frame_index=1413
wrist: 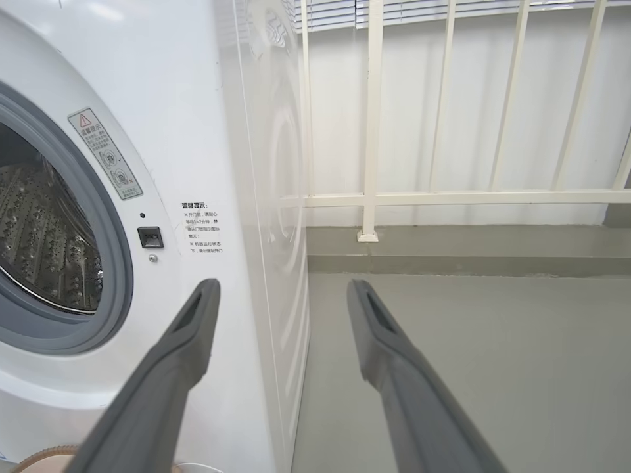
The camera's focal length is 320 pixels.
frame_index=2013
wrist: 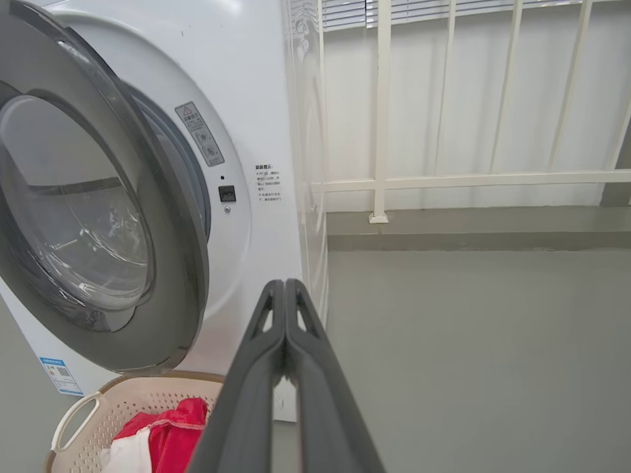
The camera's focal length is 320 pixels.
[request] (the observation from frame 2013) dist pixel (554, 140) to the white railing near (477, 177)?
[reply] Roughly 28.1 centimeters
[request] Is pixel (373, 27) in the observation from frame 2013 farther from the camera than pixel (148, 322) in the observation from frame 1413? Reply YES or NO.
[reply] YES
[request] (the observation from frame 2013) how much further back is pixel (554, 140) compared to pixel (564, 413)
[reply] Roughly 67.2 centimeters
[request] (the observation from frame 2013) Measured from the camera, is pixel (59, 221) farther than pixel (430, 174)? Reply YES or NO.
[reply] NO
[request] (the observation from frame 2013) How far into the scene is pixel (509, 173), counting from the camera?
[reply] Roughly 131.7 centimeters
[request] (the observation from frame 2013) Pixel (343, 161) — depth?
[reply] Roughly 143.6 centimeters
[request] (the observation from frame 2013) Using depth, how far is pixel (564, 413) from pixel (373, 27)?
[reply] Roughly 128.0 centimeters
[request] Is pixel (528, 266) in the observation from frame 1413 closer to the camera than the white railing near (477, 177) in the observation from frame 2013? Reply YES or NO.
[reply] YES
